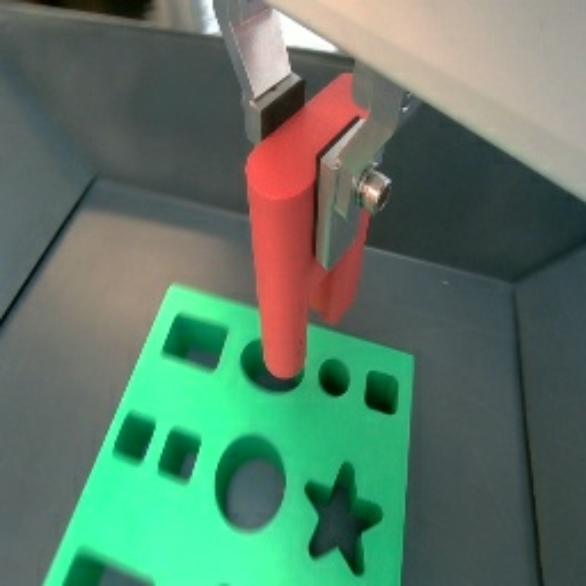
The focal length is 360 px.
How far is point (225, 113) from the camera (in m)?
0.39
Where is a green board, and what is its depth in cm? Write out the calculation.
Location: (200, 406)
Opposite edges: (105, 435), (407, 452)
Span in the image = sqrt((407 - 105)^2 + (452 - 435)^2) = 302 px
Real span ≈ 23.4 cm
Depth = focal length * real span / span in the image = 360 * 23.4 / 302 = 27.9 cm
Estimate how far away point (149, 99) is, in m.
0.40
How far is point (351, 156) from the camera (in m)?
0.11
